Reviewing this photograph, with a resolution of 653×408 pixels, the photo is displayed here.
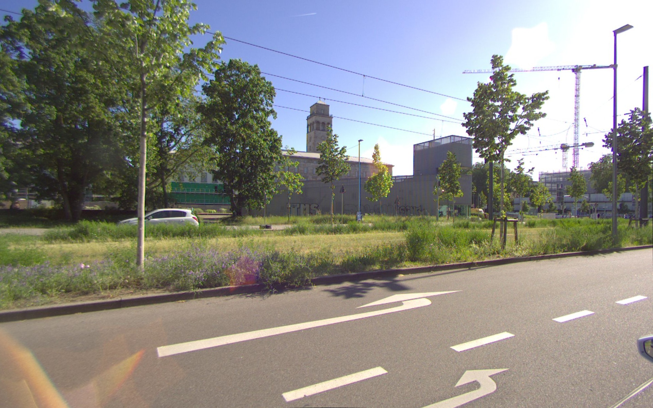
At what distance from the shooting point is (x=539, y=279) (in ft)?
21.9

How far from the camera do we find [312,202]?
4371 centimetres

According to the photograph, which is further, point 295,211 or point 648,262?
point 295,211

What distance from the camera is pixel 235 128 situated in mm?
29637

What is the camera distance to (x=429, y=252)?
871cm

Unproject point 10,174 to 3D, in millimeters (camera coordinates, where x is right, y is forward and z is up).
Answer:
(-20753, 21775, 2023)

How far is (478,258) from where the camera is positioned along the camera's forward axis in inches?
338

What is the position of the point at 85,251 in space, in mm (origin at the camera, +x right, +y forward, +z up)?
(-6245, 8598, -1108)

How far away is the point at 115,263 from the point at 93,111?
26362 mm

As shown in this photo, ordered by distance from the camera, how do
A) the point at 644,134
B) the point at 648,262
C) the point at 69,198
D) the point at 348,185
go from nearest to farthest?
1. the point at 648,262
2. the point at 644,134
3. the point at 69,198
4. the point at 348,185

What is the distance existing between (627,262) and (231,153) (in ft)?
118

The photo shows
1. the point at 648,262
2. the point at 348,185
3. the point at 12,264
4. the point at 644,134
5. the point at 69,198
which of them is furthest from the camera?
the point at 348,185

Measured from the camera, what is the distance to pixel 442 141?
56036mm

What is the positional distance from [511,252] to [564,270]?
1826mm

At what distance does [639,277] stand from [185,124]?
43976mm

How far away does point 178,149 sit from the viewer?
4598 cm

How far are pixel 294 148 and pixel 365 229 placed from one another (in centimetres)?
1849

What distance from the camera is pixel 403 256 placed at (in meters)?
8.42

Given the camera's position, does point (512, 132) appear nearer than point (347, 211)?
Yes

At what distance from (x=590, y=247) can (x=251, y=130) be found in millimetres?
27777

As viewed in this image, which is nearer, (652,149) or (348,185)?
(652,149)

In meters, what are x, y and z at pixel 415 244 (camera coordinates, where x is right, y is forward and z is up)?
(2.27, 8.78, -0.95)

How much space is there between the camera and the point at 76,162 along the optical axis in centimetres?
2737
